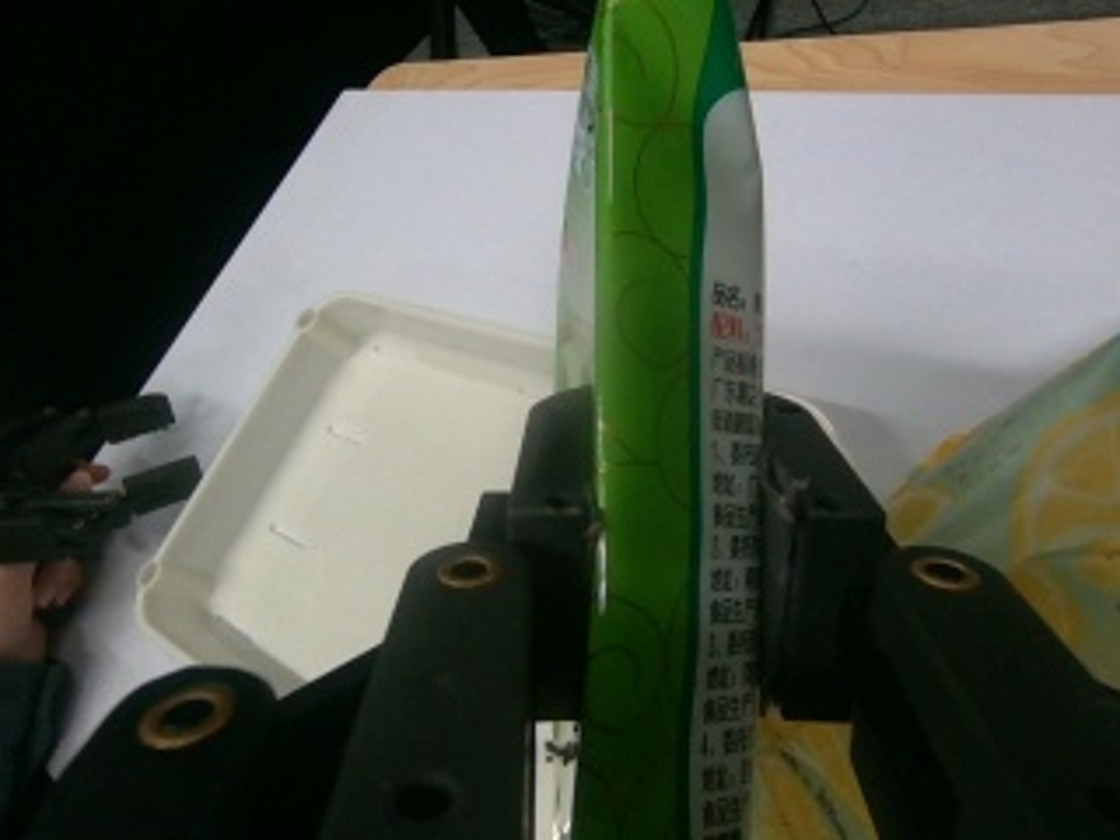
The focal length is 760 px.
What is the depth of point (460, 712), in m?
0.055
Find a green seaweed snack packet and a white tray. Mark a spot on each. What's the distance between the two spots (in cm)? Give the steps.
Green seaweed snack packet: at (663, 232), depth ≈ 7.9 cm
White tray: at (372, 442), depth ≈ 42.4 cm
Gap in the image plane ≈ 13.1 cm
Depth gap = 42.4 - 7.9 = 34.5 cm
Straight-line distance = √(gap in the image plane² + depth gap²) = √(13.1² + 34.5²) = 36.9 cm
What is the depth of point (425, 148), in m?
0.533
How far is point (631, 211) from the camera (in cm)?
7.9
